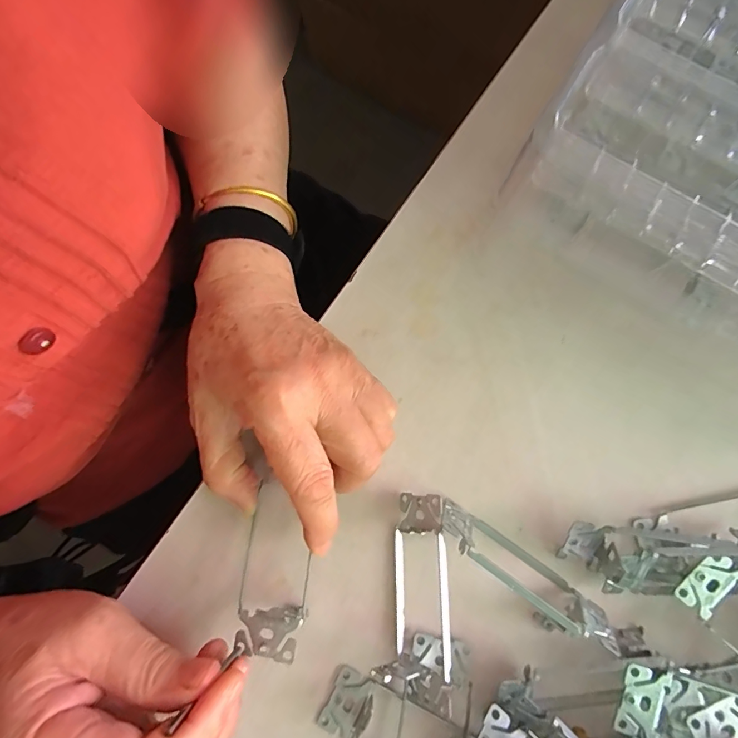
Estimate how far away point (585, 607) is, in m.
0.22
